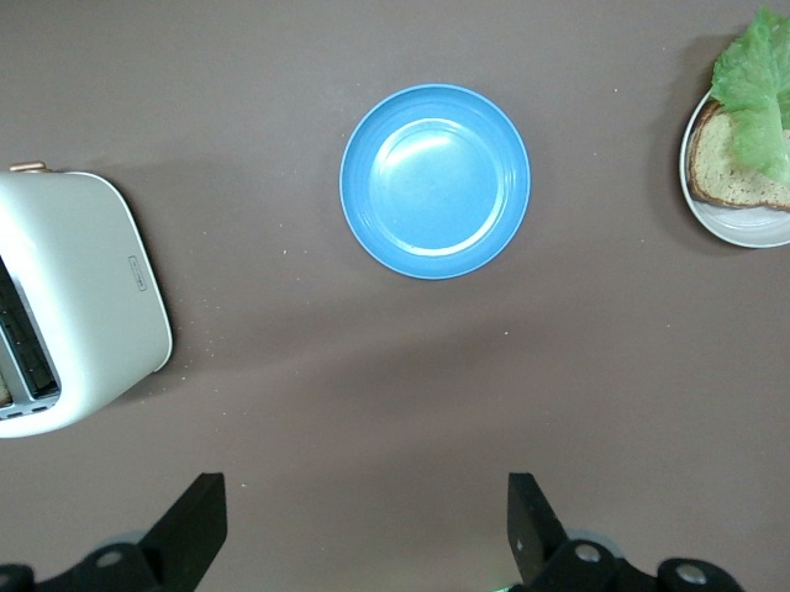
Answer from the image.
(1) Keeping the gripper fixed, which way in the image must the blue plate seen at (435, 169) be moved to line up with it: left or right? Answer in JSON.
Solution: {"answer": "left"}
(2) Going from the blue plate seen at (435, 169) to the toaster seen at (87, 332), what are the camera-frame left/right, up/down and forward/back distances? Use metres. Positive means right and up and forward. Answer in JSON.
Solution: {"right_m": -0.305, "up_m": -0.167, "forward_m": -0.105}
